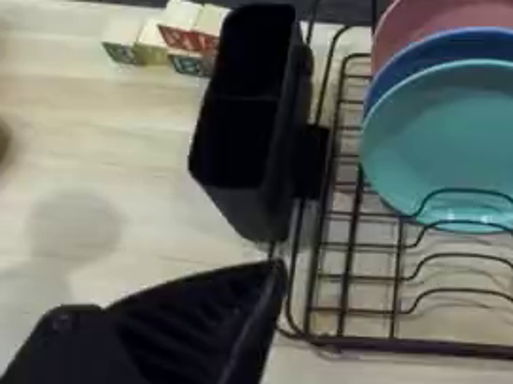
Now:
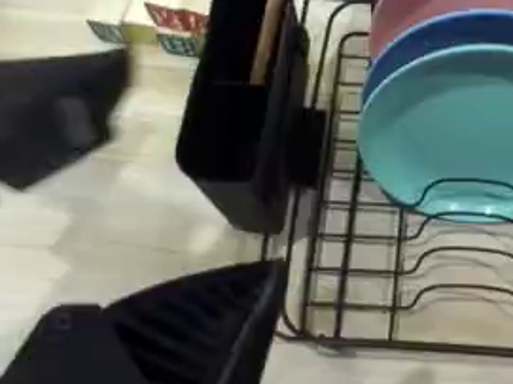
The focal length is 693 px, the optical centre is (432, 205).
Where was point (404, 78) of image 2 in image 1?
[403, 92]
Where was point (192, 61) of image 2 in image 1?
[202, 80]
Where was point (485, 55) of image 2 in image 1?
[480, 70]
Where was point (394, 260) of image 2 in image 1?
[394, 267]
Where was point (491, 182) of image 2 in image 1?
[486, 192]
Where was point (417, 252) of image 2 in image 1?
[416, 259]
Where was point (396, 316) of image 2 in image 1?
[396, 321]
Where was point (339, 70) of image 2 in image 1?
[341, 89]
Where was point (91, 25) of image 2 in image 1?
[106, 47]
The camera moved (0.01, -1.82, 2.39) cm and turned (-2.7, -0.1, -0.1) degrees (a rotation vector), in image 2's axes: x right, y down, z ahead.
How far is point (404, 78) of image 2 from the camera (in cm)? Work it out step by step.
Same point in image 1: (403, 92)
Lens distortion: small
Corrected for the turn = (403, 92) rotated by (2.7, 0.1, 0.1) degrees = (404, 58)
Parallax in y = 58 − 78 = -20 px
Pixels from centre = 58 − 205 = -147 px
Depth = (focal length × move down − pixels from centre × move ahead) / parallax = (693 × (-1.82) − (-147) × 2.39) / (-20) = (-1261.26 − (-351.33)) / (-20) = -909.93 / (-20) = 45.5 cm
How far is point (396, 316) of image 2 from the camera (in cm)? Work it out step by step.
Same point in image 1: (396, 321)
Lens distortion: small
Corrected for the turn = (396, 321) rotated by (2.7, 0.1, 0.1) degrees = (397, 288)
Parallax in y = 288 − 316 = -28 px
Pixels from centre = 288 − 205 = 83 px
Depth = (focal length × move down − pixels from centre × move ahead) / parallax = (693 × (-1.82) − 83 × 2.39) / (-28) = (-1261.26 − 198.37) / (-28) = -1459.63 / (-28) = 52.1 cm
